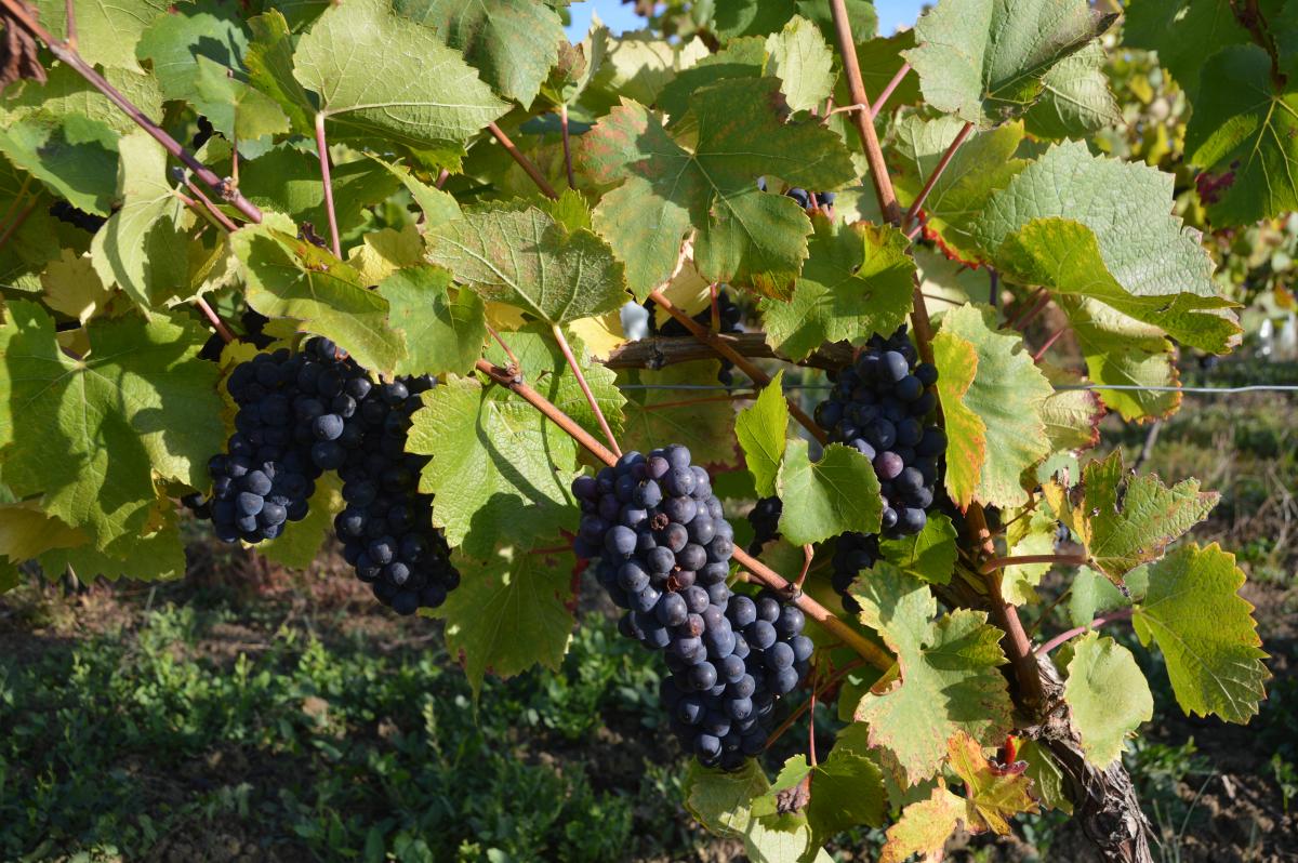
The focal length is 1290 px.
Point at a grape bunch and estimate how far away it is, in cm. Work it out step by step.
Position in the image: (689, 599)
Edges: (619, 460), (762, 747)
Apparent span = sqrt((762 - 619)^2 + (747 - 460)^2) = 321 px
Actual span ≈ 13.5 cm
Depth = focal length * actual span / apparent span = 1290 * 13.5 / 321 = 54.3 cm
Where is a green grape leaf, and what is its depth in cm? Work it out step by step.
Position in the image: (710, 187)
Edges: (601, 200), (850, 174)
Apparent span = sqrt((850 - 601)^2 + (200 - 174)^2) = 250 px
Actual span ≈ 11.0 cm
Depth = focal length * actual span / apparent span = 1290 * 11.0 / 250 = 56.8 cm
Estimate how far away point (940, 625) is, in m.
0.601
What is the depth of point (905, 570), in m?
0.609
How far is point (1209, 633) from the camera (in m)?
0.606
